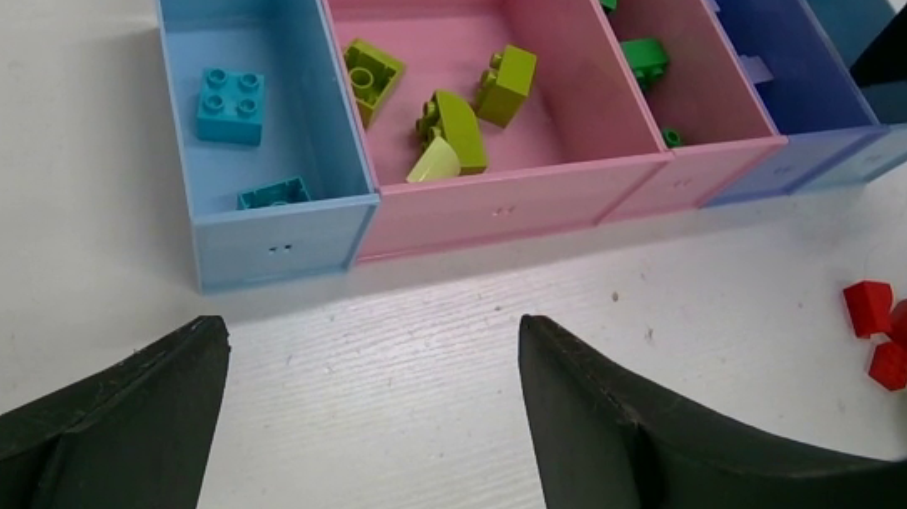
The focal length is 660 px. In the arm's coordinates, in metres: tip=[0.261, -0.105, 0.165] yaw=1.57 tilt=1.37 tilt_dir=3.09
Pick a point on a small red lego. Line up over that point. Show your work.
Small red lego: at (869, 299)
Going straight down, the gripper lands at: (302, 457)
Offset right in the image: about 0.326 m
Offset up in the image: about 0.098 m
Image right, in the arm's axes = (cos(yaw), sin(yaw)) = (cos(1.57), sin(1.57)) = (0.001, 1.000)
Image up, in the arm's axes = (-sin(yaw), cos(yaw)) = (-1.000, 0.001)
Move = offset right * image right + offset up * image up = 0.326 * (0.001, 1.000) + 0.098 * (-1.000, 0.001) = (-0.098, 0.326) m
New position = tip + move = (0.261, -0.105) + (-0.098, 0.326) = (0.163, 0.221) m
Distance to move = sqrt((-0.098)^2 + 0.326^2) = 0.340 m
Lined up before the move (within 0.02 m)? 0.340 >= 0.02, so no
